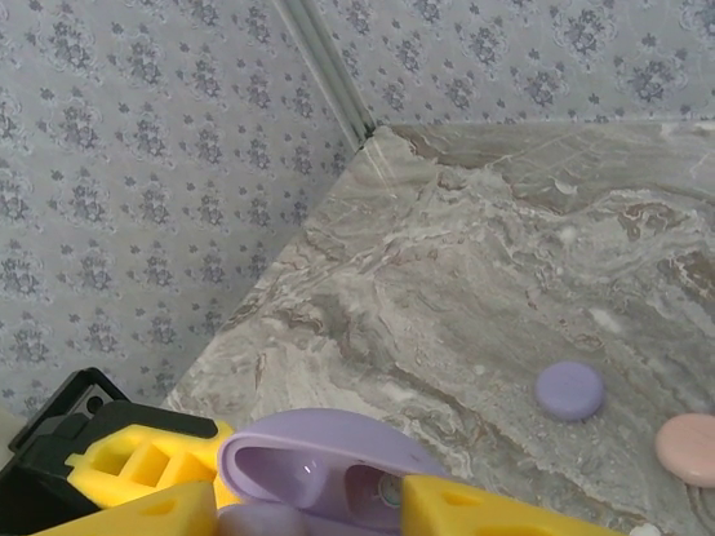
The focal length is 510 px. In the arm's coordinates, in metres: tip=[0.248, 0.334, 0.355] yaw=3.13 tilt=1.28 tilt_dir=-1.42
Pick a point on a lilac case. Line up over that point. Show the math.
Lilac case: pixel (334, 464)
Where the gripper would land: (309, 501)
Offset right in the image ≈ 0.008 m
Offset up in the image ≈ 0.004 m
Image right, in the arm's axes = (cos(yaw), sin(yaw)) = (cos(3.13), sin(3.13)) = (-1.000, 0.012)
Image up, in the arm's axes = (-sin(yaw), cos(yaw)) = (-0.012, -1.000)
Move = offset right · image right + offset up · image up = 0.008 · (-1.000, 0.012) + 0.004 · (-0.012, -1.000) = (-0.008, -0.004) m
Target = tip + move = (0.248, 0.334) + (-0.008, -0.004) = (0.240, 0.330) m
Length of the move = √((-0.008)² + (-0.004)²) = 0.009 m
Lined up to begin with (within 0.02 m)? 0.009 < 0.02, so yes
